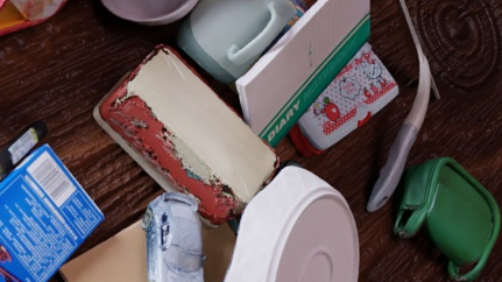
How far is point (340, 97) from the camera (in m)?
1.228
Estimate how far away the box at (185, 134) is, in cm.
101.9
